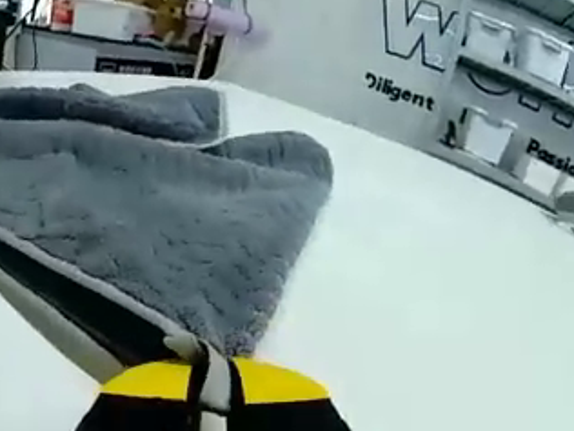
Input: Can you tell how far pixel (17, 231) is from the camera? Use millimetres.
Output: 166 mm.
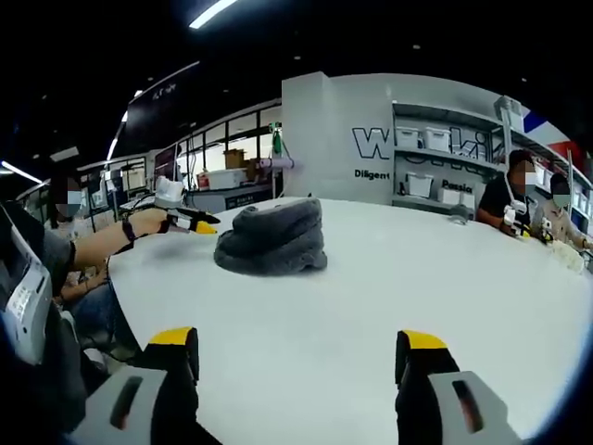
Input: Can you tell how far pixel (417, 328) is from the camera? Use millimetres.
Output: 199 mm.
